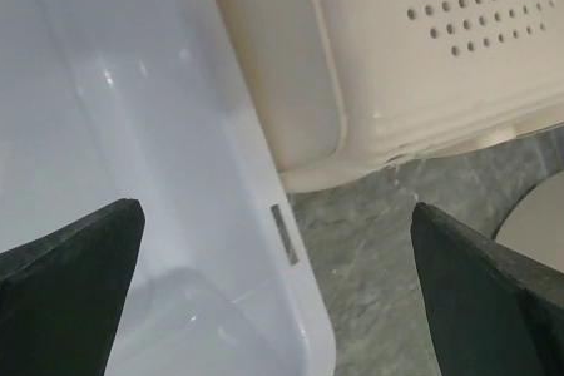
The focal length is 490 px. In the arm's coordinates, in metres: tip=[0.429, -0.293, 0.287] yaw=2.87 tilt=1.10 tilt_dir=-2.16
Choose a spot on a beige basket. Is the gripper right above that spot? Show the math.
Beige basket: at (419, 1)
Going straight down, the gripper lands at: (122, 218)
Error right in the image ≈ 0.076 m
Error up in the image ≈ 0.096 m
Image right, in the arm's axes = (cos(yaw), sin(yaw)) = (cos(2.87), sin(2.87)) = (-0.963, 0.268)
Image up, in the arm's axes = (-sin(yaw), cos(yaw)) = (-0.268, -0.963)
Move = error right × image right + error up × image up = 0.076 × (-0.963, 0.268) + 0.096 × (-0.268, -0.963) = (-0.099, -0.072) m
Target = tip + move = (0.429, -0.293) + (-0.099, -0.072) = (0.330, -0.365) m
Length of the move = √((-0.099)² + (-0.072)²) = 0.122 m
Lined up (within 0.02 m)? 0.122 ≥ 0.02, so no
